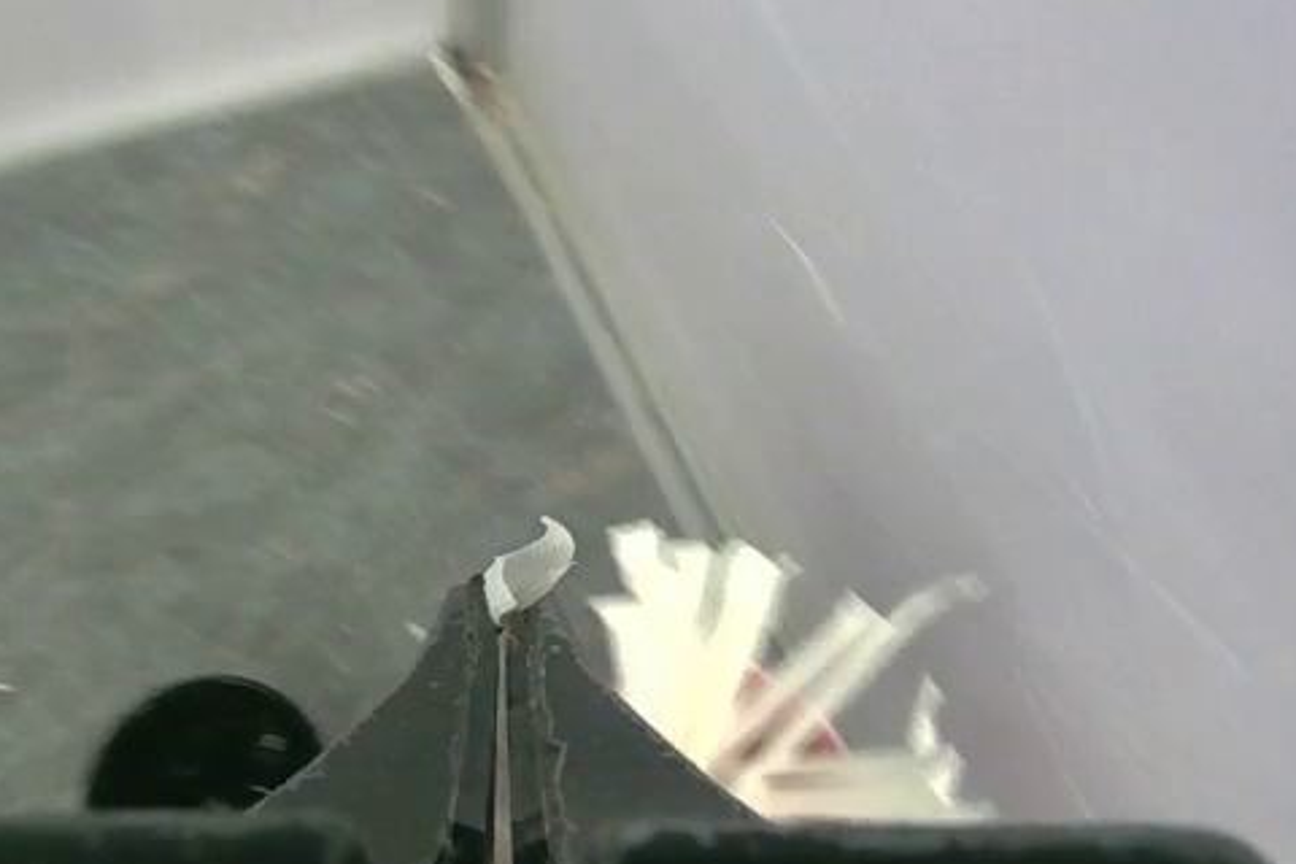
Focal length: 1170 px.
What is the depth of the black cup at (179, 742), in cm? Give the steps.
Physical size ≈ 7.8 cm
Opposite edges: (103, 742), (319, 742)
Apparent size = 319 − 103 = 216 px
Distance = focal length × physical size ÷ apparent size = 1170 × 7.8 ÷ 216 = 42.2 cm
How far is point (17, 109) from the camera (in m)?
0.713
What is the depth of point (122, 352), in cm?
65.4
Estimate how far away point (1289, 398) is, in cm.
28.7
